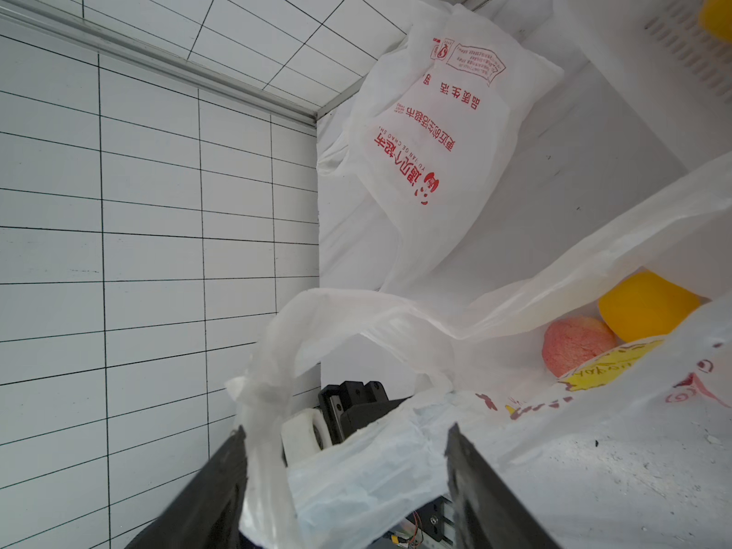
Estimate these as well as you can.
| distance camera to the peach at column 579, row 344 | 33.5 centimeters |
| distance camera to the yellow fruit at column 648, row 309 | 29.3 centimeters |
| distance camera to the point at column 572, row 167 | 37.9 centimeters |
| distance camera to the point at column 357, row 398 | 26.8 centimeters |
| distance camera to the point at column 364, row 78 | 64.9 centimeters |
| distance camera to the point at column 99, row 438 | 50.4 centimeters |
